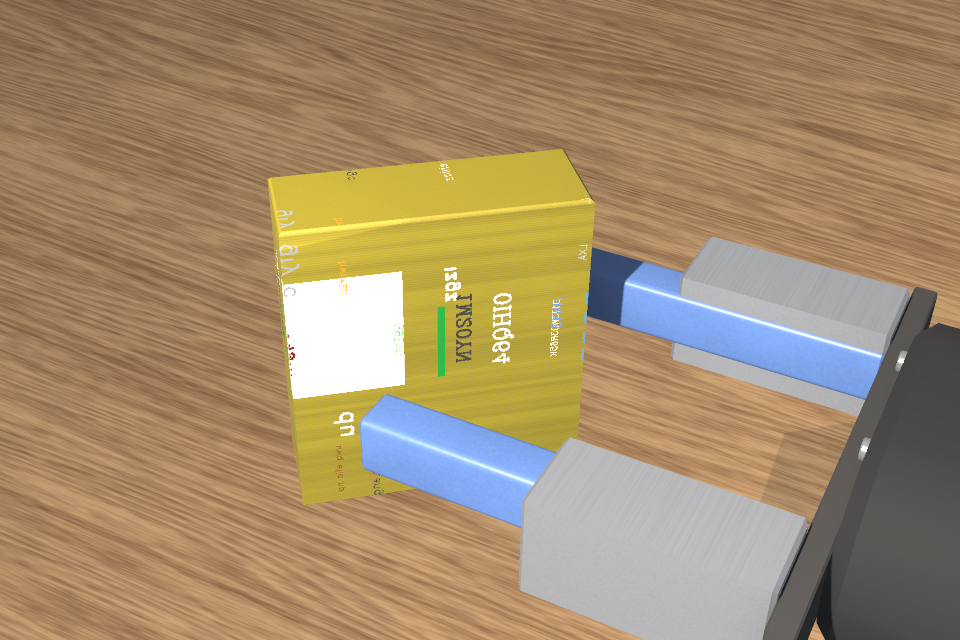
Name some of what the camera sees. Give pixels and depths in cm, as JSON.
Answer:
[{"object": "box", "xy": [430, 302], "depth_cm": 31.2}]

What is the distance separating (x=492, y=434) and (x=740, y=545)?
0.062 meters

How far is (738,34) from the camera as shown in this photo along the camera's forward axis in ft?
6.926

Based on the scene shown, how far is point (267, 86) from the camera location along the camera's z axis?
2.058m

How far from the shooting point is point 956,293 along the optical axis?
1.781m

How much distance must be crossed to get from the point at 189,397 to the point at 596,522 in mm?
1499

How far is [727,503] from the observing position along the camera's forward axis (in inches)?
10.42

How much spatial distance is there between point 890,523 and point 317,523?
4.522 ft

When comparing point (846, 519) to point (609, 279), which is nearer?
point (846, 519)

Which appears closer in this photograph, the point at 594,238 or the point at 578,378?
the point at 578,378

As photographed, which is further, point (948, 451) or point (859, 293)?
point (859, 293)

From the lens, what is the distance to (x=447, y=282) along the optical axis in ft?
1.016

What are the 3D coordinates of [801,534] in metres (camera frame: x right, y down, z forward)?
(0.064, 0.043, 0.258)

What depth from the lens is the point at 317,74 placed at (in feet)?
6.800

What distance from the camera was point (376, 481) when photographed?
0.342 meters

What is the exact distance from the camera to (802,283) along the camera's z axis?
330 mm

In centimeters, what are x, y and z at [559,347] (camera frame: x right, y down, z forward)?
(2.0, 0.7, 32.9)

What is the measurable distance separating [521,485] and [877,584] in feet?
0.246
